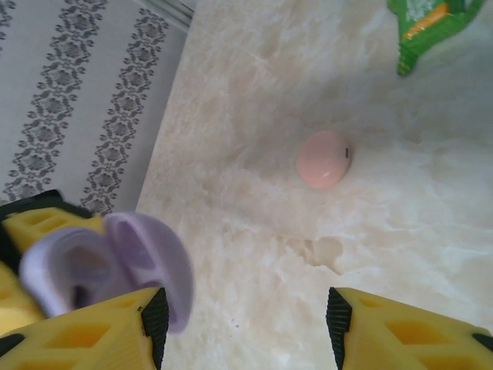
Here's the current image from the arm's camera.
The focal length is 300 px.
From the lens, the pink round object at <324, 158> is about 245mm away.
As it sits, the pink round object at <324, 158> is 21mm tall.
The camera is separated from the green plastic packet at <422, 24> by 204mm.
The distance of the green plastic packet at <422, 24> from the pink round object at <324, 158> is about 112mm.
